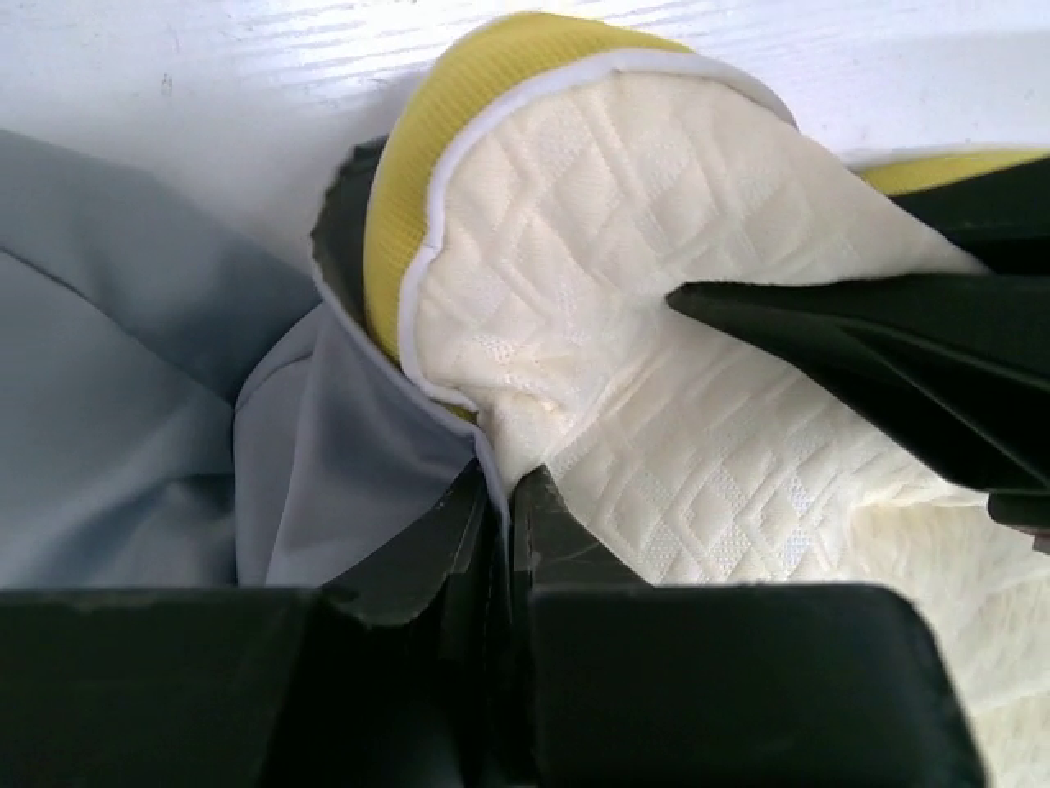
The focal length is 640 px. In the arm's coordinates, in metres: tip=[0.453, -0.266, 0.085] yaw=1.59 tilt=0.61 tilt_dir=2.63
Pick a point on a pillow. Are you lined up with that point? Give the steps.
Pillow: at (558, 281)
Where the gripper would land if it went straight down: (446, 386)
Error right in the image ≈ 0.007 m
Error up in the image ≈ 0.047 m
Image right, in the arm's axes = (cos(yaw), sin(yaw)) = (cos(1.59), sin(1.59)) = (-0.019, 1.000)
Image up, in the arm's axes = (-sin(yaw), cos(yaw)) = (-1.000, -0.019)
Move = error right * image right + error up * image up = 0.007 * (-0.019, 1.000) + 0.047 * (-1.000, -0.019) = (-0.047, 0.006) m
Target = tip + move = (0.453, -0.266) + (-0.047, 0.006) = (0.406, -0.260) m
Distance to move = sqrt((-0.047)^2 + 0.006^2) = 0.047 m
Lined up (within 0.02 m)? 0.047 >= 0.02, so no
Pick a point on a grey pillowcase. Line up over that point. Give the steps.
Grey pillowcase: at (132, 361)
Where the gripper would land if it went straight down: (446, 386)
Error right in the image ≈ -0.086 m
Error up in the image ≈ 0.019 m
Image right, in the arm's axes = (cos(yaw), sin(yaw)) = (cos(1.59), sin(1.59)) = (-0.019, 1.000)
Image up, in the arm's axes = (-sin(yaw), cos(yaw)) = (-1.000, -0.019)
Move = error right * image right + error up * image up = -0.086 * (-0.019, 1.000) + 0.019 * (-1.000, -0.019) = (-0.017, -0.086) m
Target = tip + move = (0.453, -0.266) + (-0.017, -0.086) = (0.436, -0.352) m
Distance to move = sqrt((-0.017)^2 + (-0.086)^2) = 0.088 m
Lined up to begin with (within 0.02 m)? 0.088 >= 0.02, so no
